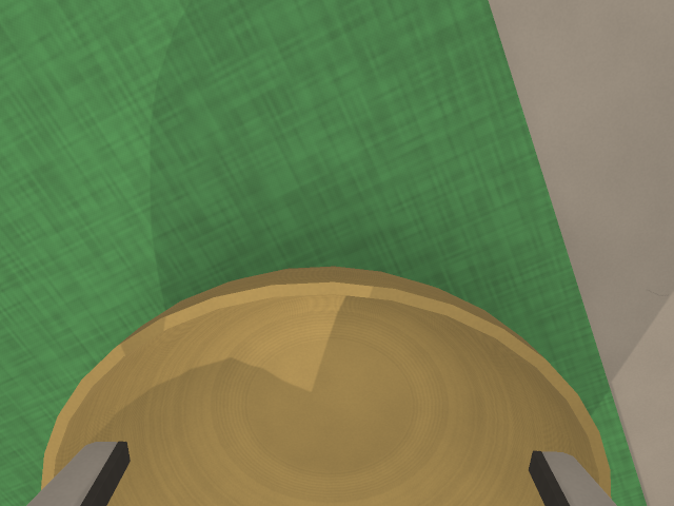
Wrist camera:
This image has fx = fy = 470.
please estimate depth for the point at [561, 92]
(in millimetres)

146 millimetres, roughly.

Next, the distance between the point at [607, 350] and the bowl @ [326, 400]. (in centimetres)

My estimate is 10.8 centimetres.

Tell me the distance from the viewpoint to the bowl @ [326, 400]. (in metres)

Around 0.183 metres.

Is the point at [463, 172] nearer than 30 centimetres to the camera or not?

yes

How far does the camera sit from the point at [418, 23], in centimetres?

Maybe 13.8 centimetres.

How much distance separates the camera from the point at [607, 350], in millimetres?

I'd say 180 millimetres.

